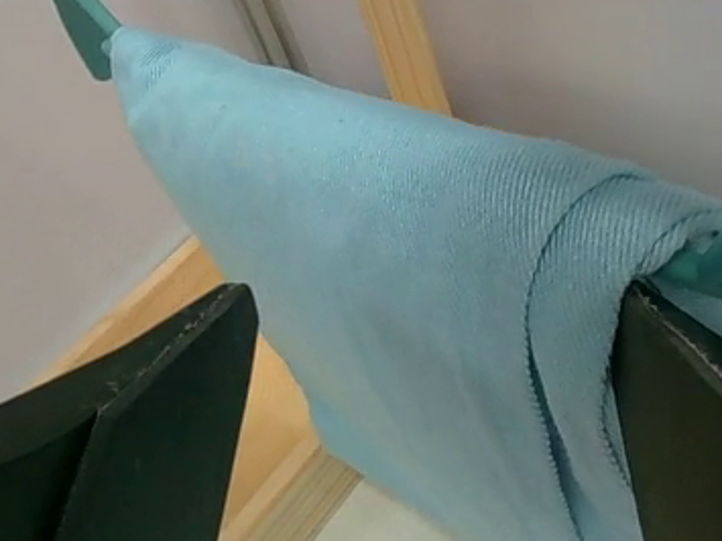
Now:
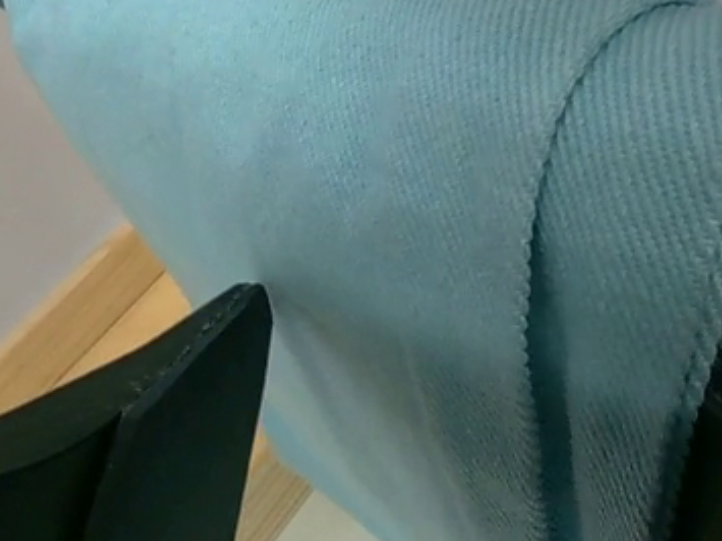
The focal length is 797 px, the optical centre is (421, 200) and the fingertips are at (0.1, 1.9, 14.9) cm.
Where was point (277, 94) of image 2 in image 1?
[362, 205]
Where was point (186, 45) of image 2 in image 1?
[290, 158]
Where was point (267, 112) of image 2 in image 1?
[354, 216]
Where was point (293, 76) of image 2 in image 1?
[374, 195]
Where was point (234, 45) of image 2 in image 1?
[330, 166]
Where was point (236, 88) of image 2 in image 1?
[331, 196]
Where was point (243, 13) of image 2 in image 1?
[334, 142]
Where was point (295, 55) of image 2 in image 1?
[375, 181]
